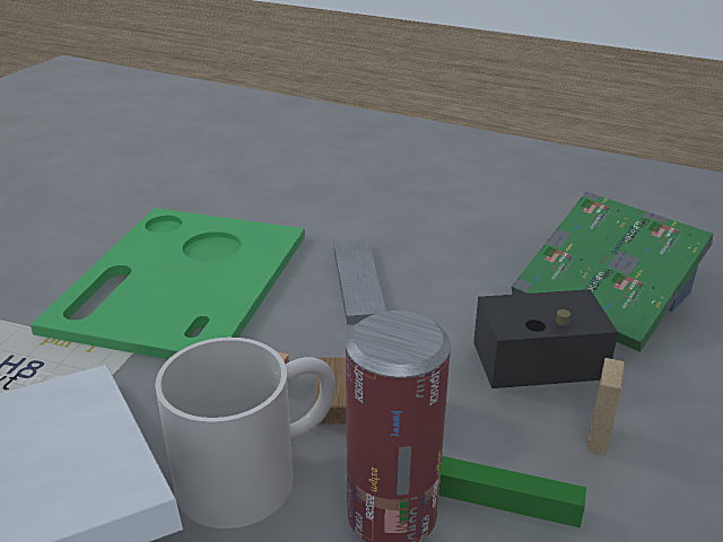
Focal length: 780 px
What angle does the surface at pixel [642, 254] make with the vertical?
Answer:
About 68°
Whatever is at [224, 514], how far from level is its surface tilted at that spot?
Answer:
About 90°
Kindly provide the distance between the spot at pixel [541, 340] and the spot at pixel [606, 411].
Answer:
About 0.073 m
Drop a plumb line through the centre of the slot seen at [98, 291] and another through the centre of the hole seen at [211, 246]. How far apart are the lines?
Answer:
About 0.110 m
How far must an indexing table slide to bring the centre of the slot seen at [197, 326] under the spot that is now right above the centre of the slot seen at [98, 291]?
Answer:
About 0.102 m
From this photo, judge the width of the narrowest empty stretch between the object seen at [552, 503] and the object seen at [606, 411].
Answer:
About 0.049 m
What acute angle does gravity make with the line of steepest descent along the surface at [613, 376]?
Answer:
About 90°
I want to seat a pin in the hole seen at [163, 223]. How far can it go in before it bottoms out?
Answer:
About 0.006 m
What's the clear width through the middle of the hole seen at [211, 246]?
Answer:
About 0.053 m
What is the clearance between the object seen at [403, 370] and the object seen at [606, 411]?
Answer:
About 0.113 m
